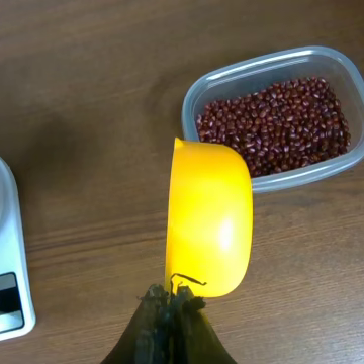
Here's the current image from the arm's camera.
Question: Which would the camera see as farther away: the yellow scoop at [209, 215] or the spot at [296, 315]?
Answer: The spot at [296, 315].

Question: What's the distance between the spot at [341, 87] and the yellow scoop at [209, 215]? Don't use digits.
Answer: Twenty-seven centimetres.

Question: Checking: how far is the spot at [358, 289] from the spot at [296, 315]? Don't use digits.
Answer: Six centimetres.

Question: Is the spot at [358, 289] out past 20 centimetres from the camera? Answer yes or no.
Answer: Yes.

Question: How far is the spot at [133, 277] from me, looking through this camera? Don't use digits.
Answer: Thirty-three centimetres.

